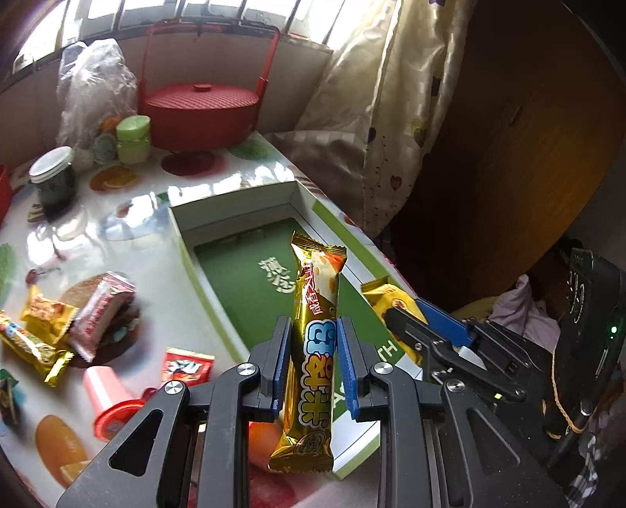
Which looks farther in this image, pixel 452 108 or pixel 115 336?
pixel 452 108

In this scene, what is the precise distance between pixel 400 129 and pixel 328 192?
0.26 meters

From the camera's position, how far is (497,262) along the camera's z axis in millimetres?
678

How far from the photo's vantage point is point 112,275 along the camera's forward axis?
15.1 centimetres

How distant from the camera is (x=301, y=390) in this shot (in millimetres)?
98

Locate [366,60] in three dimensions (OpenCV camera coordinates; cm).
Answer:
(15.3, -56.0, 47.9)

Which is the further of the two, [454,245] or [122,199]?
[454,245]

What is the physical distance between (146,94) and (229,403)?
18.75 inches

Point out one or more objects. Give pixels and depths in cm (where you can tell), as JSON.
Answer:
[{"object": "shallow green-bottomed white box", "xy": [243, 281], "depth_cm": 20.1}, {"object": "long gold snack bar", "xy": [315, 313], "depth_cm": 11.6}, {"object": "red lidded basket", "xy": [200, 110], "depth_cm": 26.7}, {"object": "dark jar", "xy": [55, 180]}, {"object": "pink cup", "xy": [110, 395]}]

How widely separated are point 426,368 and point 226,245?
195mm

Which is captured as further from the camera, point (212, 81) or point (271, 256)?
point (212, 81)

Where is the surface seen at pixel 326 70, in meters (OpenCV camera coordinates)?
(0.045, -0.554, 0.528)

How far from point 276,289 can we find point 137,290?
4.86 inches

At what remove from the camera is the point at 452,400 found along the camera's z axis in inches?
2.27

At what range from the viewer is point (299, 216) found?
0.902ft

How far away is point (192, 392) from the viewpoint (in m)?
0.07

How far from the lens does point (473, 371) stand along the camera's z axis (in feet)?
0.31

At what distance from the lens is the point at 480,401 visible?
0.06 metres
